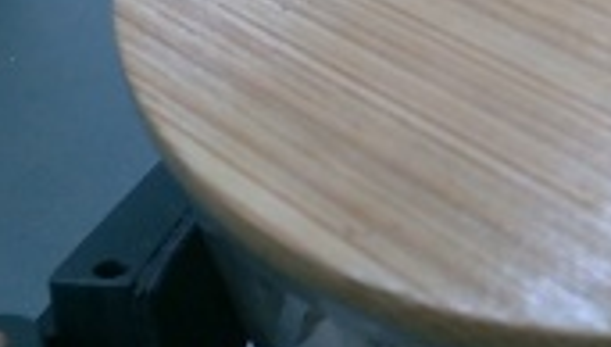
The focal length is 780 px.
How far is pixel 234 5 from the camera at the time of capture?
6.4cm

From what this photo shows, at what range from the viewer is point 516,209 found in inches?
1.93

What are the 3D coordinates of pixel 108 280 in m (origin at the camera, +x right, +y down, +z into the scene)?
(-0.016, 0.009, 0.071)

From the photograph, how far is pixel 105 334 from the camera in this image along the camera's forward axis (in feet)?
0.23

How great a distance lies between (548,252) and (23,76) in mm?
159

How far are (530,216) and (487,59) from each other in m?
0.01

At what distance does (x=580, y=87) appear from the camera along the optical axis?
2.13 inches

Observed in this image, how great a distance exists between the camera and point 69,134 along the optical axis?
174 millimetres

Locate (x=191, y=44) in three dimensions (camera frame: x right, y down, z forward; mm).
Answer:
(-9, -10, 62)

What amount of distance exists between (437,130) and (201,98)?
0.02m

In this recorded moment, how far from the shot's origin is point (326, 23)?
0.202ft

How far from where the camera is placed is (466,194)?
0.05m

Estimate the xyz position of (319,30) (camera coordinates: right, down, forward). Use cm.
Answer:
(0.1, -1.1, 6.1)

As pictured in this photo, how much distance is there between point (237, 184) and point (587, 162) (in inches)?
0.93

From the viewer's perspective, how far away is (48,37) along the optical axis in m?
0.19

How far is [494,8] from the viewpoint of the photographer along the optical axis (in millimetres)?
60
